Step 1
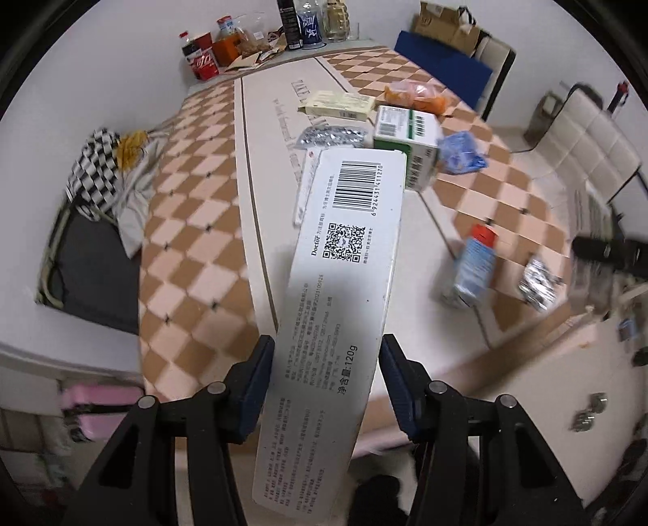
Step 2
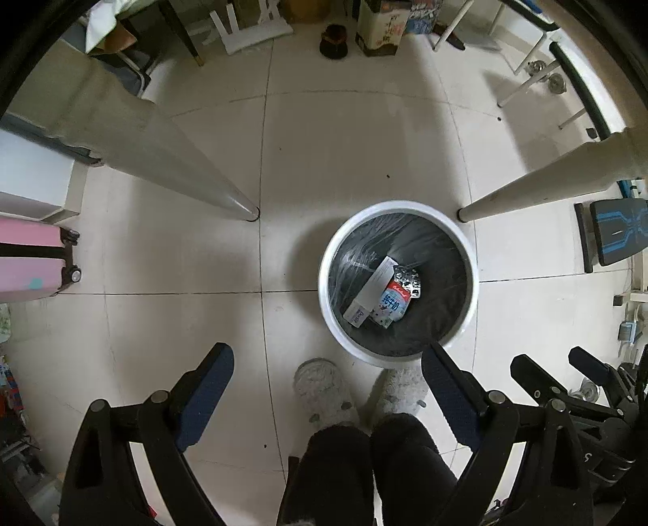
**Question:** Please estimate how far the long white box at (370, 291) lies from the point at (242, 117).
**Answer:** 680 mm

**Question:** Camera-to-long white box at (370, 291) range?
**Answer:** 434 mm

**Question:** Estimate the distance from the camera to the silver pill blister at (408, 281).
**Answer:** 498 mm

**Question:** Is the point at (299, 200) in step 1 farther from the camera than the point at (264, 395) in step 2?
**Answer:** no

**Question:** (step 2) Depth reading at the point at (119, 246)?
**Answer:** 631 mm

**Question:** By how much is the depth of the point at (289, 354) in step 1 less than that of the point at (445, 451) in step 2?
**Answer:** 511 mm

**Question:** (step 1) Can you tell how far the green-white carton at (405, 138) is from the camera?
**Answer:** 241 mm

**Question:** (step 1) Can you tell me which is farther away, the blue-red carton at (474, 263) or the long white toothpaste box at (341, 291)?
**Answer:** the blue-red carton

